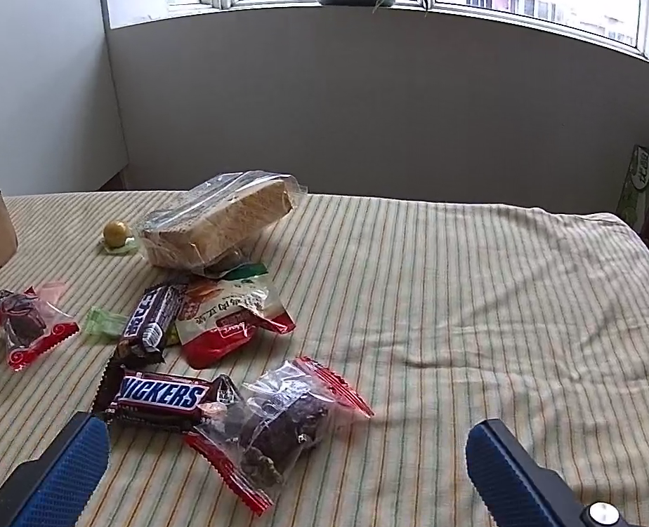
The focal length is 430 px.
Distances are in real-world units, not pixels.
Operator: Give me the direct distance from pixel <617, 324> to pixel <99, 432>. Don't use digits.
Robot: thirty-three centimetres
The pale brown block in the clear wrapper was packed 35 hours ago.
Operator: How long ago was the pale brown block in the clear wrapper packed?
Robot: 35 hours ago
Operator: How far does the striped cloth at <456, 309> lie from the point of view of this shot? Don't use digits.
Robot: twenty-nine centimetres
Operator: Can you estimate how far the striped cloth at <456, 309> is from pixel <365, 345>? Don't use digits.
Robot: eight centimetres
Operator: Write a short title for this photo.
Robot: Packaged snacks on striped fabric
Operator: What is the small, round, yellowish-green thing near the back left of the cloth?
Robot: It looks like a small round fruit or candy
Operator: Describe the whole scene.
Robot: Several wrapped snacks, including chocolate bars and a clear-wrapped loaf or cake, lie on a striped cloth. Two blue-padded gripper fingers reach in from the bottom of the view. Behind the cloth is a plain grey wall with windows above it.
